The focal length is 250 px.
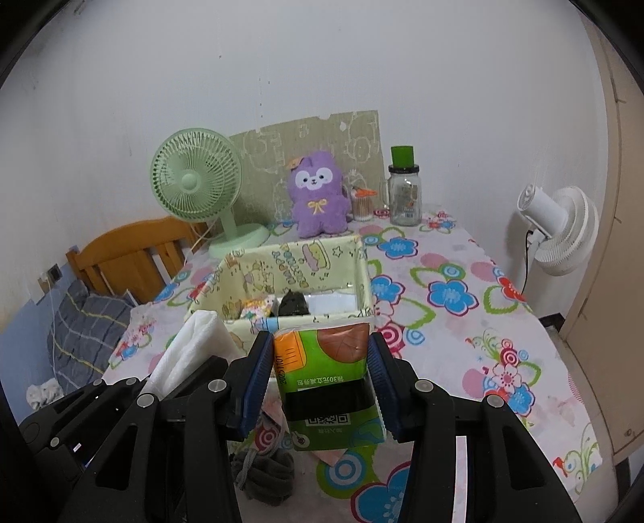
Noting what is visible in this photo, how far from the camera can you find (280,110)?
54.2cm

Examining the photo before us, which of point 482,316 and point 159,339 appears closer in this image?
point 482,316

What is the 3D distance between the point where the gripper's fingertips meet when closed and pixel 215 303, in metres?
0.211

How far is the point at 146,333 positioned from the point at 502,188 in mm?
1012

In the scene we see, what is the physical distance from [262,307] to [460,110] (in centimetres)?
70.5

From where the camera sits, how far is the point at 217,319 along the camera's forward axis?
0.389ft

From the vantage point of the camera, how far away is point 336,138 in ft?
1.906

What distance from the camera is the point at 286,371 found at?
110 millimetres

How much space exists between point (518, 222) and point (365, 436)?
0.905 m

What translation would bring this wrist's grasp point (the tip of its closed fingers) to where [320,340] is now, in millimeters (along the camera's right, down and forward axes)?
(-1, -6, -16)

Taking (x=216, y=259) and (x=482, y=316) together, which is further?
(x=216, y=259)

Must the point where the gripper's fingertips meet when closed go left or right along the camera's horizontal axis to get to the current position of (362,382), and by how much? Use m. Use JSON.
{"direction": "right", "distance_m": 0.019}

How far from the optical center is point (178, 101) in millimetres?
506

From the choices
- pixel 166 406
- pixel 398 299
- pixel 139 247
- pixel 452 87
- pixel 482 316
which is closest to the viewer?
pixel 166 406

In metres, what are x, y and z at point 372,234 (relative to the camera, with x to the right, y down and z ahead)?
(0.118, -0.092, 0.542)

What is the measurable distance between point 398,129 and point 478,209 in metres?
0.355

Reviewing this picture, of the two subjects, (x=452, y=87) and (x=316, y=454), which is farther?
(x=452, y=87)

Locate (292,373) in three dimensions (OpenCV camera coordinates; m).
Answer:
(-0.013, 0.046, 0.110)

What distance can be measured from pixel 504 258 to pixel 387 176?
1.792 ft

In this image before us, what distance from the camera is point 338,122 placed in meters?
0.556

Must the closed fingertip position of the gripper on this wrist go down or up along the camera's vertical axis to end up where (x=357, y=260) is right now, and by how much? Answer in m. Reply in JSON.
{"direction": "up", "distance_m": 0.055}

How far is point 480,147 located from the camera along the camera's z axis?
54.0 centimetres

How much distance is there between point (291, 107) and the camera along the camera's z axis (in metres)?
0.537

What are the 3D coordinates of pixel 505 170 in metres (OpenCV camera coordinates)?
(0.581, -0.330, 0.560)

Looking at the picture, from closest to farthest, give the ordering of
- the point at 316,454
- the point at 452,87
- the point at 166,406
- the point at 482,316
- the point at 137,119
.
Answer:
the point at 166,406 → the point at 316,454 → the point at 482,316 → the point at 452,87 → the point at 137,119

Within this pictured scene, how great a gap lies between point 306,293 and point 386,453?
250 mm

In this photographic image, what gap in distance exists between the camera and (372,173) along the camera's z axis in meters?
0.628
